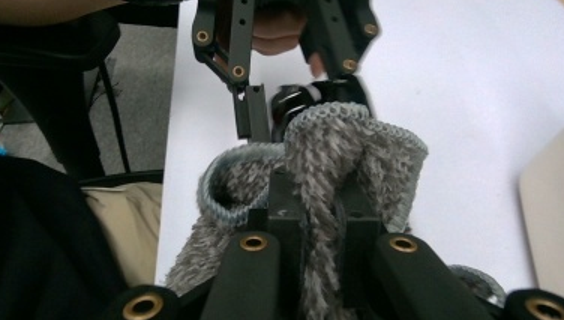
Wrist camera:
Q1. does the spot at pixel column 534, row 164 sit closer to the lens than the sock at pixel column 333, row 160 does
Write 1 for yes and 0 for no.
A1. 0

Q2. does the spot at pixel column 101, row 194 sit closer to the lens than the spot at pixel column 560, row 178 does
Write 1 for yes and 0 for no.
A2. 0

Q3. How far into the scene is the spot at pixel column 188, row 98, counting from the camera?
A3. About 33.2 centimetres.

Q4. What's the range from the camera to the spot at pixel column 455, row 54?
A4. Somewhere near 38.0 centimetres.

